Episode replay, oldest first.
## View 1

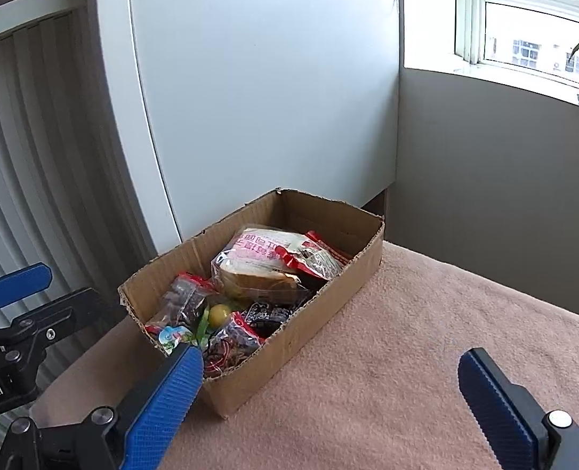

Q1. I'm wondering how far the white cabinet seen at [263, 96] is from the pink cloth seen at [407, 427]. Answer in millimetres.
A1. 438 millimetres.

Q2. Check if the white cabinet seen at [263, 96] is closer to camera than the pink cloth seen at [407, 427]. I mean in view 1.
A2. No.

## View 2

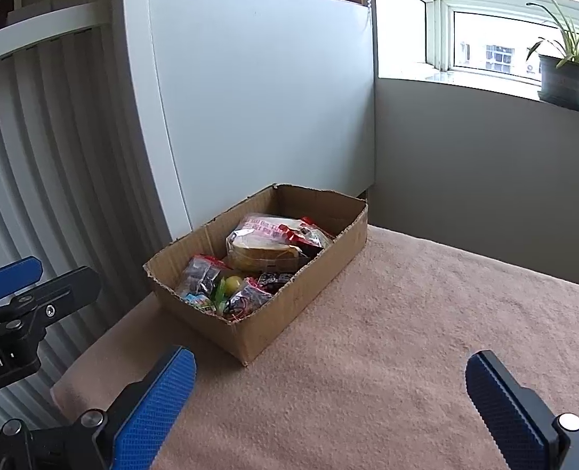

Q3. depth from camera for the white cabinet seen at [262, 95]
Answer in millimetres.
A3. 519 millimetres.

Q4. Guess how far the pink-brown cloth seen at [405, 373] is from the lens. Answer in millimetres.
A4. 270 millimetres.

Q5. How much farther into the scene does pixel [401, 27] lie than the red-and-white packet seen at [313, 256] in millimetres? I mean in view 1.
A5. 302 millimetres.

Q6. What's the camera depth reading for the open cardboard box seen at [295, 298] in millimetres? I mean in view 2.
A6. 330 millimetres.

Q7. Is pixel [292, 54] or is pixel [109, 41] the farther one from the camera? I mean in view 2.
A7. Pixel [292, 54].

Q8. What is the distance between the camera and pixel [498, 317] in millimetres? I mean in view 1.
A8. 291 millimetres.

